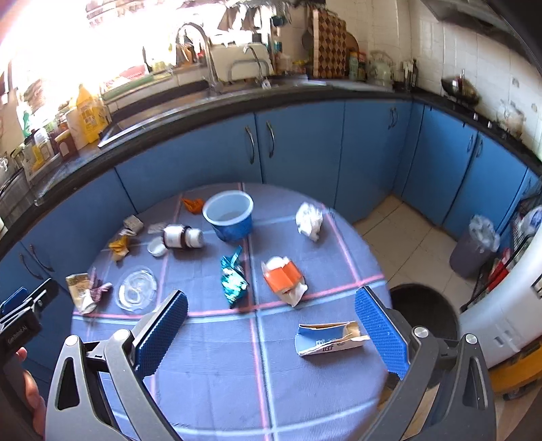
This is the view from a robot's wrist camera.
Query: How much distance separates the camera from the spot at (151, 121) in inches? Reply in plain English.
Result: The distance between the lens and the spot at (151, 121) is 15.2 inches.
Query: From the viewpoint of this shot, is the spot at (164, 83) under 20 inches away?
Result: No.
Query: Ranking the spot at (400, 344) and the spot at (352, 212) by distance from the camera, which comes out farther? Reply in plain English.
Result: Of the two, the spot at (400, 344) and the spot at (352, 212), the farther is the spot at (352, 212).
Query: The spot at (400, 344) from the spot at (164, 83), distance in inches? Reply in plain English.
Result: Measured in 3D, the distance from the spot at (400, 344) to the spot at (164, 83) is 41.1 inches.
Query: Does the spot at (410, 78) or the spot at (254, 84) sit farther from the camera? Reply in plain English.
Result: Between the spot at (410, 78) and the spot at (254, 84), the greater distance from the camera belongs to the spot at (410, 78).
